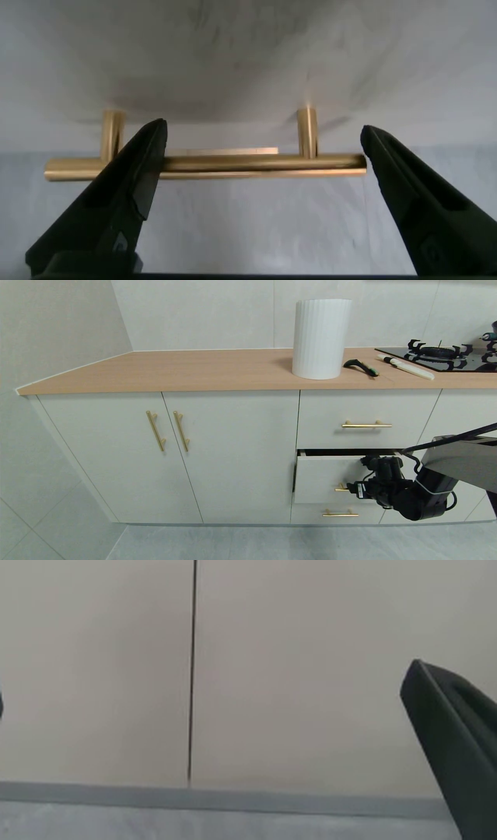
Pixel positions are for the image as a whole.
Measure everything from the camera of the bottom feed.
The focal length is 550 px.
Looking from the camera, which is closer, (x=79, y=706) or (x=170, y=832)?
(x=79, y=706)

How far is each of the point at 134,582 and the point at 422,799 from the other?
54.0 centimetres

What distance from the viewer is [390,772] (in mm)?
817

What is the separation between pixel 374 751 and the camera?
790 millimetres

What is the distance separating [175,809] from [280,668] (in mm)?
365

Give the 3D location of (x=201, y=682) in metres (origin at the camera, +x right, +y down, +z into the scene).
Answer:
(-0.063, -0.020, 0.694)

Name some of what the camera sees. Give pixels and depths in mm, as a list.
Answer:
- cabinet doors [201, 567]: 591 mm

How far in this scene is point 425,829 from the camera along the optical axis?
95.3 centimetres

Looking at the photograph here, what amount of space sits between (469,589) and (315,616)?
0.166 meters

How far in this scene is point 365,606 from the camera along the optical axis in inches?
25.07

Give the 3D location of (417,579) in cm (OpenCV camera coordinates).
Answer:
(17.9, -12.9, 61.8)

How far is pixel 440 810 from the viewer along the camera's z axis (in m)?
0.953

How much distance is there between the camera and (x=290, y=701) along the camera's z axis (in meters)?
0.721

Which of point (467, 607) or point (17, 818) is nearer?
point (467, 607)

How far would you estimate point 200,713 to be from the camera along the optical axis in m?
0.725

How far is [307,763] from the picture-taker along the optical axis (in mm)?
800

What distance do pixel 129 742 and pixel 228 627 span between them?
23.1 cm

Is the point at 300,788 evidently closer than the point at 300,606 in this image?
No
